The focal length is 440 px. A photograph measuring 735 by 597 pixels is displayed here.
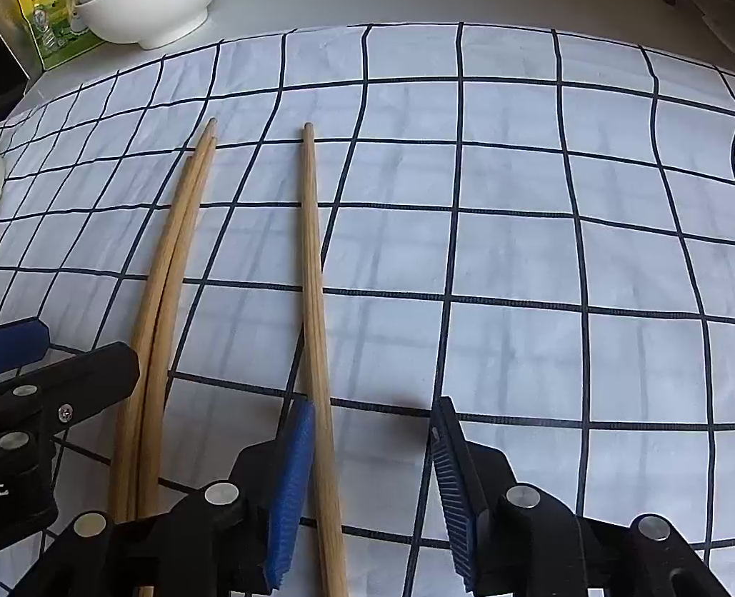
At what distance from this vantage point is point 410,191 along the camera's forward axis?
0.171 meters

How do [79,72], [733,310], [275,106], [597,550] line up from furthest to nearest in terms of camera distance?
[79,72] > [275,106] > [733,310] > [597,550]

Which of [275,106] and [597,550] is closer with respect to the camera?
[597,550]

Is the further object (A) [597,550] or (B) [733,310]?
(B) [733,310]

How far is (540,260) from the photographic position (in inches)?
5.78

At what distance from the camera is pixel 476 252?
153 mm

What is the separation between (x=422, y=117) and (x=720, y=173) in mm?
151

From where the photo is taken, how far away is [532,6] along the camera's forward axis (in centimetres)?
25.1

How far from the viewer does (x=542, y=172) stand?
167mm

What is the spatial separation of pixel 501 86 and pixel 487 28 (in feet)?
0.111

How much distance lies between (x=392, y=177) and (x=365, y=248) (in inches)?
1.46

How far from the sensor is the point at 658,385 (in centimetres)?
11.8

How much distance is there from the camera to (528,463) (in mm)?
116

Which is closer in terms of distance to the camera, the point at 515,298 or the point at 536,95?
the point at 515,298

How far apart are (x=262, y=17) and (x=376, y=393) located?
314 millimetres

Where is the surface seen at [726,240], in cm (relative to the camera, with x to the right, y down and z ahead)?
(15.0, -2.6, 13.6)

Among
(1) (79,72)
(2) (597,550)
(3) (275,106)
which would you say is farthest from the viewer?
(1) (79,72)

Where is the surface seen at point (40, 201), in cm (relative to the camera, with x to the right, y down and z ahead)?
(-21.2, -6.5, 22.1)

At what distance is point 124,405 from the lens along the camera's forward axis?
5.50 inches

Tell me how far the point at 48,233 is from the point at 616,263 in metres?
0.282

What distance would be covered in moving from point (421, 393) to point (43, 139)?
0.337m

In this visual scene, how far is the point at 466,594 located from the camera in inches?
3.97

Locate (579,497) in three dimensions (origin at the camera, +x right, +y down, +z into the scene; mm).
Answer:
(62, 58, 108)
